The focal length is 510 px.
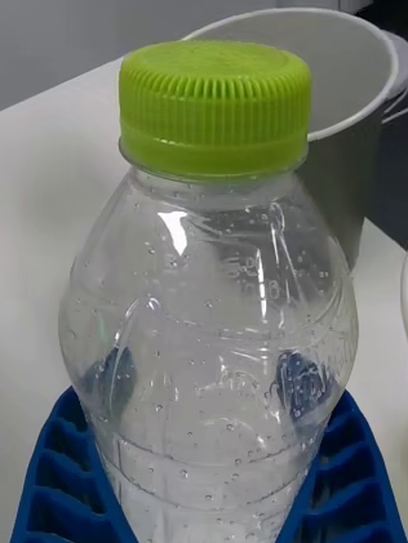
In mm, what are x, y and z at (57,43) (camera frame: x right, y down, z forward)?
(-498, -776, 1654)

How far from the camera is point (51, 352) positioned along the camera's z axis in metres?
0.55

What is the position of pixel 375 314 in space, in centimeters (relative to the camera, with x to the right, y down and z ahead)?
(16.9, 4.1, 50.5)

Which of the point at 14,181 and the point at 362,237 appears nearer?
the point at 362,237

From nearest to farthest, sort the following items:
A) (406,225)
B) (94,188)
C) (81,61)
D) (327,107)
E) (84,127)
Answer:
(327,107), (94,188), (84,127), (406,225), (81,61)

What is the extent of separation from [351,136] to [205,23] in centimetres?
177.1

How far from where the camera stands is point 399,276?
1.725 ft

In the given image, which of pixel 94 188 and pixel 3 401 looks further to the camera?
pixel 94 188

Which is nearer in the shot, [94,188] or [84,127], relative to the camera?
[94,188]

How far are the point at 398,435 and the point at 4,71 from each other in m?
1.66

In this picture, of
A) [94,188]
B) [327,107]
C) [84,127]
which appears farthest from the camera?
[84,127]

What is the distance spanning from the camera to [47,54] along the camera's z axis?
1.66 m

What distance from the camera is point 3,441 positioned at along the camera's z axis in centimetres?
49.7

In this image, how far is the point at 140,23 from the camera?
69.24 inches

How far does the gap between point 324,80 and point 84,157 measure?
404mm

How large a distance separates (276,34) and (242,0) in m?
1.67

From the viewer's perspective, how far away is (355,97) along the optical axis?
465 mm

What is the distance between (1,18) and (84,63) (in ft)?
1.05

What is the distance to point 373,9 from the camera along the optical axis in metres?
2.27

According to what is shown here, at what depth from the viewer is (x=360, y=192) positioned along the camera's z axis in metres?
0.43

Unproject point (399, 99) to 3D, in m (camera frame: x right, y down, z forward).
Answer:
(0.738, -0.647, 1.845)

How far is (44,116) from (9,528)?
0.64 metres

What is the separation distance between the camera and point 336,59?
0.46m
